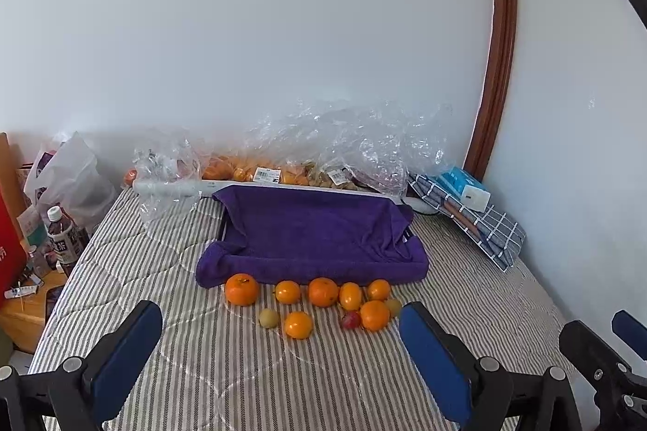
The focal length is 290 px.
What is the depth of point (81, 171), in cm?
52.0
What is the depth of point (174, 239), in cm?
45.2
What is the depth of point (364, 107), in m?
0.641
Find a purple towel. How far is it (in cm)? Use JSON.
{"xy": [300, 235], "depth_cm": 48.5}
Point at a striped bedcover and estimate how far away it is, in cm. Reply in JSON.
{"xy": [233, 411], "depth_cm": 23.7}
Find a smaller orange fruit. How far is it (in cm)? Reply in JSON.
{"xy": [297, 325], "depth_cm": 31.2}
